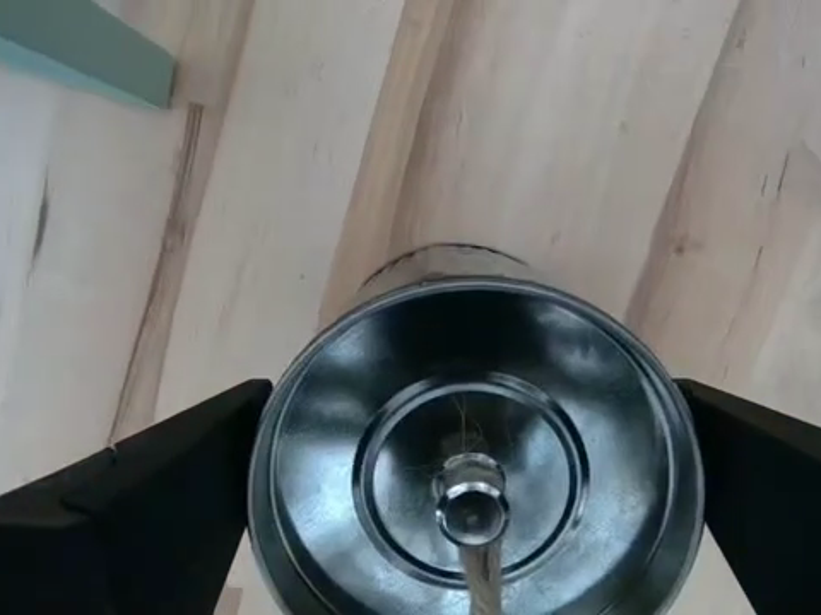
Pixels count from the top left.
**Distance between end-effector fingertips and the silver can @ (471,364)? Round it.**
2 centimeters

